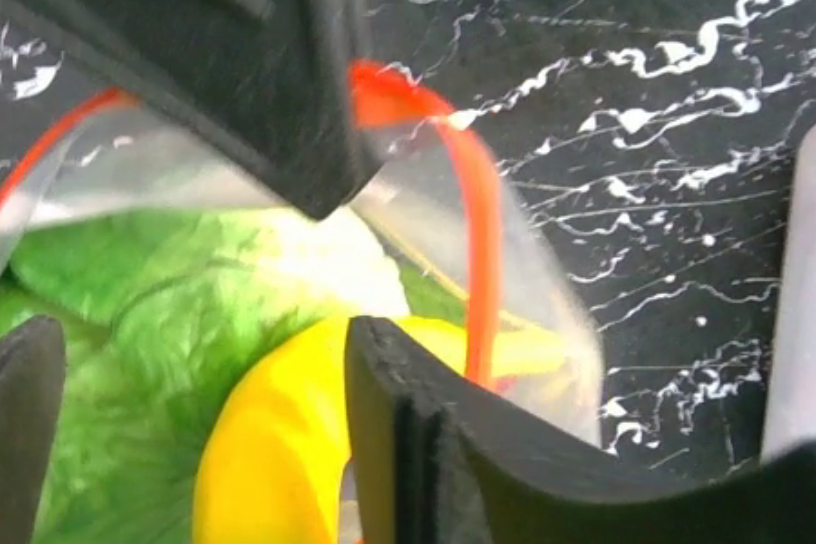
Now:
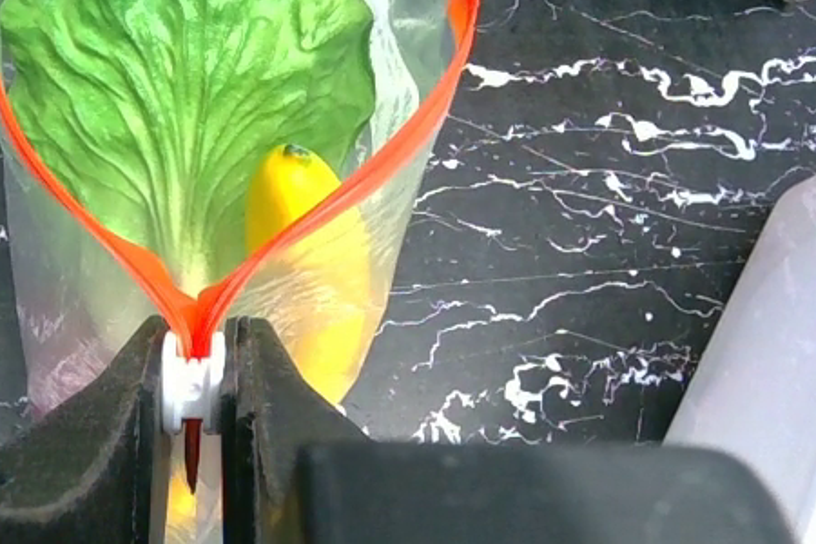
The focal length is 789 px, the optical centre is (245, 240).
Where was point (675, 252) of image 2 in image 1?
[708, 241]
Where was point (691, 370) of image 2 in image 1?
[767, 365]
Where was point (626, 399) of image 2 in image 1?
[707, 421]
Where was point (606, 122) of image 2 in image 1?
[590, 125]
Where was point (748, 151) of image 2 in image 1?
[750, 102]
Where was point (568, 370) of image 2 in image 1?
[634, 411]
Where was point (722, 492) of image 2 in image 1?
on the gripper
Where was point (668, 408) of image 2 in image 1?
[755, 415]
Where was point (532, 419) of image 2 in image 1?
hidden
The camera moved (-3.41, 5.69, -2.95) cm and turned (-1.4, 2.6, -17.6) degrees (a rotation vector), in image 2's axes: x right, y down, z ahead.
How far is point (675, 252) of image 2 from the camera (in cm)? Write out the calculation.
Match in image 1: (708, 241)
Lens distortion: small
Without the rotation = (708, 241) rotated by (1.4, -2.6, 17.6) degrees = (642, 353)
Parallax in y = 353 − 252 = 101 px
Pixels from centre = 353 − 240 = 113 px
Depth = (focal length × move down − pixels from centre × move ahead) ÷ parallax = (789 × 5.69 − 113 × (-2.95)) ÷ 101 = (4489.41 − (-333.35)) ÷ 101 = 4822.76 ÷ 101 = 47.8 cm
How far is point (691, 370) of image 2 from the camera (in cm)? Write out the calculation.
Match in image 1: (767, 365)
Lens distortion: small
Without the rotation = (767, 365) rotated by (1.4, -2.6, 17.6) degrees = (658, 484)
Parallax in y = 484 − 370 = 114 px
Pixels from centre = 484 − 240 = 244 px
Depth = (focal length × move down − pixels from centre × move ahead) ÷ parallax = (789 × 5.69 − 244 × (-2.95)) ÷ 114 = (4489.41 − (-719.8)) ÷ 114 = 5209.21 ÷ 114 = 45.7 cm
